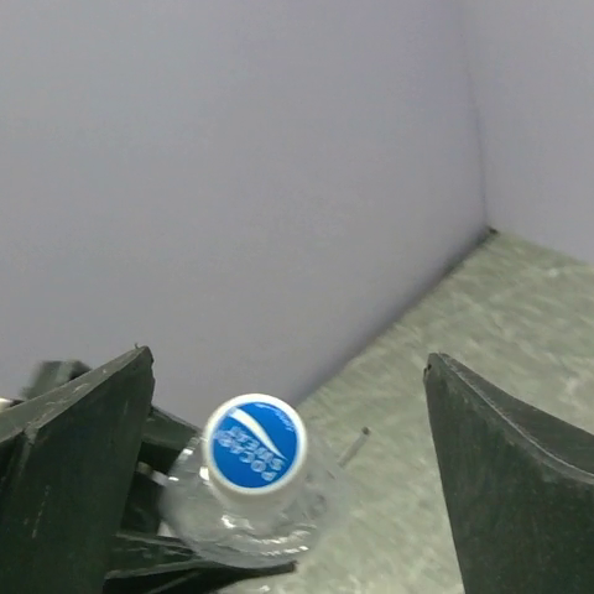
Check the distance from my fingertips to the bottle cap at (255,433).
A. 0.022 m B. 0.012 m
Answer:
A
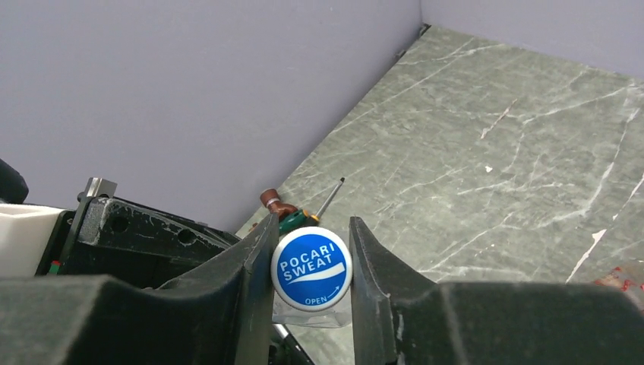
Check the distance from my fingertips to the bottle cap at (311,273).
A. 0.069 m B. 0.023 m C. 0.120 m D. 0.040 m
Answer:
D
